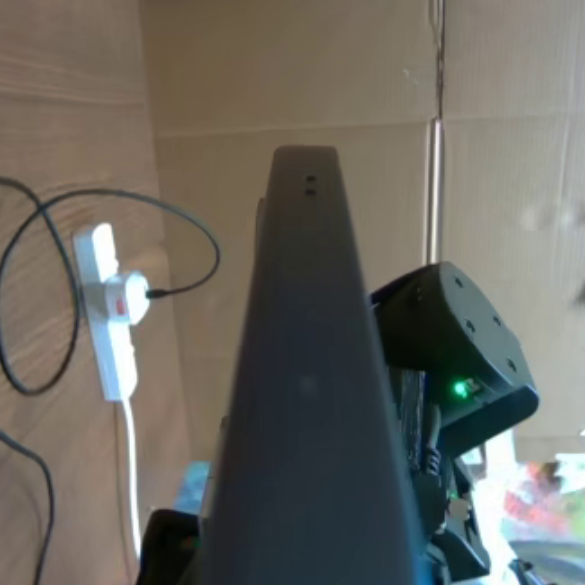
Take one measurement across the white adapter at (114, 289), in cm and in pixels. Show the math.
Actual size ≈ 20.8 cm
Opposite edges: (102, 223), (134, 390)
Size in pixels = sqrt((134 - 102)^2 + (390 - 223)^2) = 170 px
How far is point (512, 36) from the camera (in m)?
0.837
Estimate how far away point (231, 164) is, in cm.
93.2
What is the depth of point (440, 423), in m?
0.238
